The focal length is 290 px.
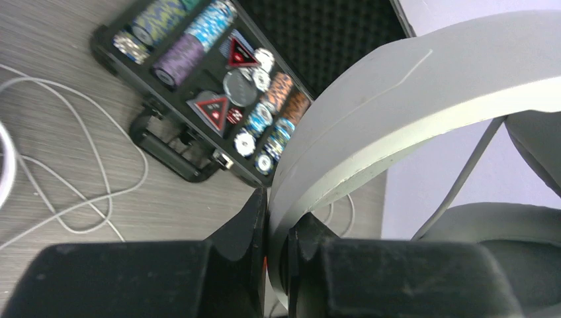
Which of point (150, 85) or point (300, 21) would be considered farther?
point (300, 21)

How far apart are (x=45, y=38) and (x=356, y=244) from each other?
0.448 meters

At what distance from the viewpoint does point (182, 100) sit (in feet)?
1.338

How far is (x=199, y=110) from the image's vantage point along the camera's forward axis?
16.49 inches

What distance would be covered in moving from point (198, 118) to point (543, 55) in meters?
0.401

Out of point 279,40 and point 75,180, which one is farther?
point 279,40

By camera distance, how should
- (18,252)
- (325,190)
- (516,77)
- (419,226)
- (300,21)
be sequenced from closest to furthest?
(516,77)
(325,190)
(18,252)
(300,21)
(419,226)

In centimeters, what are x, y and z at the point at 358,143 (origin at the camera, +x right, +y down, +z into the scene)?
(2.1, -0.5, 7.6)

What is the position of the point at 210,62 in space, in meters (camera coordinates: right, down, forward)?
(-0.106, -0.148, 0.431)

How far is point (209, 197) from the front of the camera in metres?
0.478

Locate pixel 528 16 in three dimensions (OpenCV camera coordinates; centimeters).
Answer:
(6.2, -3.6, 7.1)

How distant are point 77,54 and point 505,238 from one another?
0.471 meters

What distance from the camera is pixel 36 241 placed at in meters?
0.327

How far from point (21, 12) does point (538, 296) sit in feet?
1.706

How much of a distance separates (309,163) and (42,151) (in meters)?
0.380

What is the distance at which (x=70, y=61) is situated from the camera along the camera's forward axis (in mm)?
355

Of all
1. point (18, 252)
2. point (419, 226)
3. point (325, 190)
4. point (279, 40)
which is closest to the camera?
point (325, 190)

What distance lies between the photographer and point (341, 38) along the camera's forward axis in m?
0.473

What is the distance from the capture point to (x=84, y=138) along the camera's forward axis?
1.188 ft

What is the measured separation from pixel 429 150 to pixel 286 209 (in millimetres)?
871

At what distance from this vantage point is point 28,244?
1.060 feet

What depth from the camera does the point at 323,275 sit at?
0.114ft

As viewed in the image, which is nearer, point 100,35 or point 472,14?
point 100,35
